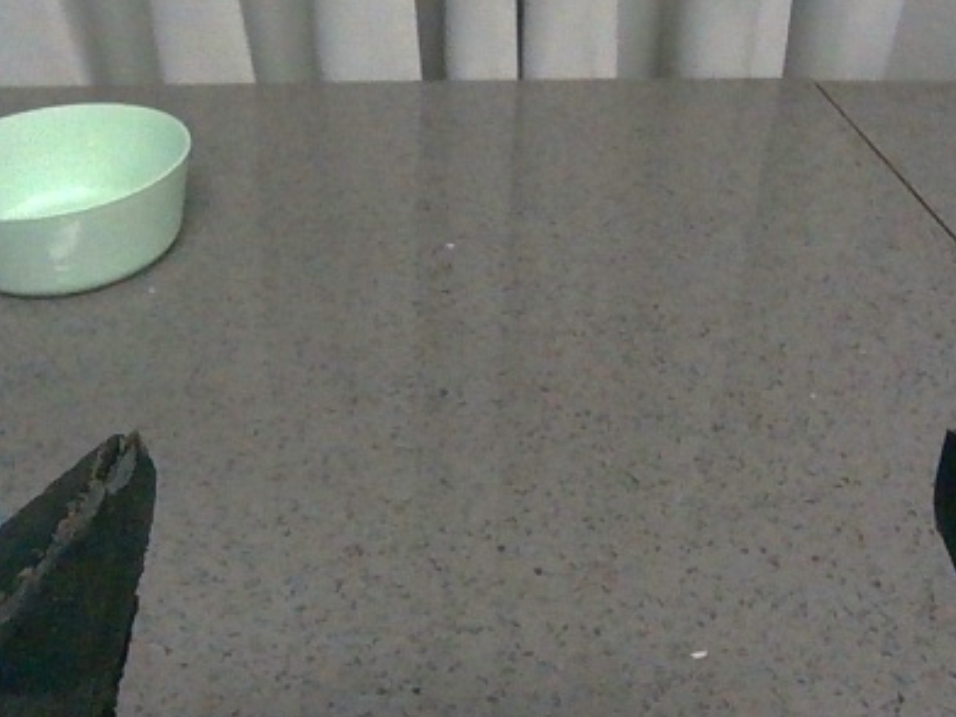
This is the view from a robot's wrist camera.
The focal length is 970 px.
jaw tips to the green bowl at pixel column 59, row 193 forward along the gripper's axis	36 centimeters
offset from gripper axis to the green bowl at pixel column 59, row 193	left: 20 centimeters, then down: 16 centimeters
